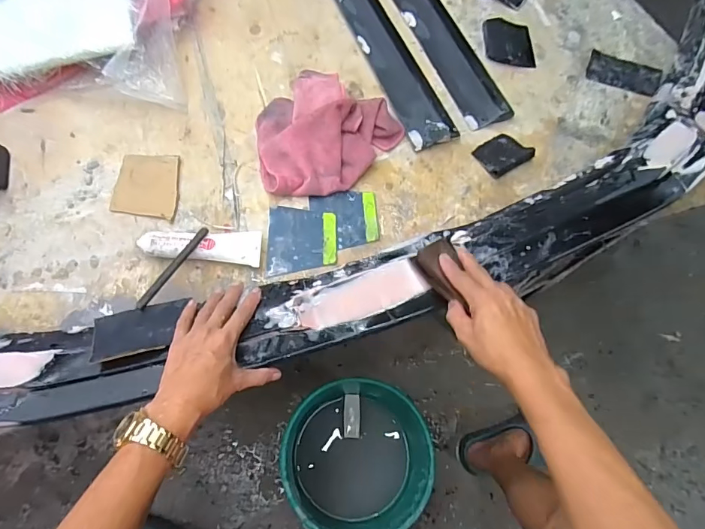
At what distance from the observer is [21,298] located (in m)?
0.55

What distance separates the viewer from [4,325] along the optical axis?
0.53 m

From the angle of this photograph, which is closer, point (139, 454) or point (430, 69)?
point (139, 454)

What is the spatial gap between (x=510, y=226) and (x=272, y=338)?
1.109 ft

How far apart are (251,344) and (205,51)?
1.853 feet

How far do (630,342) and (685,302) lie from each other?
0.22 meters

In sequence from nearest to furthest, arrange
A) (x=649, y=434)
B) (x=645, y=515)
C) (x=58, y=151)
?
1. (x=645, y=515)
2. (x=58, y=151)
3. (x=649, y=434)

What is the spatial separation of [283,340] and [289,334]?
0.01m

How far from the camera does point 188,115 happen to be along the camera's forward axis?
68.9cm

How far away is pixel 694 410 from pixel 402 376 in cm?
73.7

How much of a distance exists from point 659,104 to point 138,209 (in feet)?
2.70

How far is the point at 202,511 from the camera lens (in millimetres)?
927

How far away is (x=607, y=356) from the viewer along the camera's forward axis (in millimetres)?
1154

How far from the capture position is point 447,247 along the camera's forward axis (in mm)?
533

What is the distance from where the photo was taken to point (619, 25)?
2.627 feet

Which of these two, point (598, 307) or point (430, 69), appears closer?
point (430, 69)

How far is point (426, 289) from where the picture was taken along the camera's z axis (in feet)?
1.75

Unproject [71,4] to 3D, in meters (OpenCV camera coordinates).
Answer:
(-0.481, -0.444, 0.694)

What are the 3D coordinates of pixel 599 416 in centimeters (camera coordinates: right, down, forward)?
(61.6, 38.1, 109.0)

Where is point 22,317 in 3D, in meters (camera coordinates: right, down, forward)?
(-0.441, 0.071, 0.540)

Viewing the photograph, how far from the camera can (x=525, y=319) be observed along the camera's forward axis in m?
0.44

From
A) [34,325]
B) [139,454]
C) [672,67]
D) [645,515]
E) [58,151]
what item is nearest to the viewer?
[645,515]

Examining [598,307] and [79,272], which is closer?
[79,272]
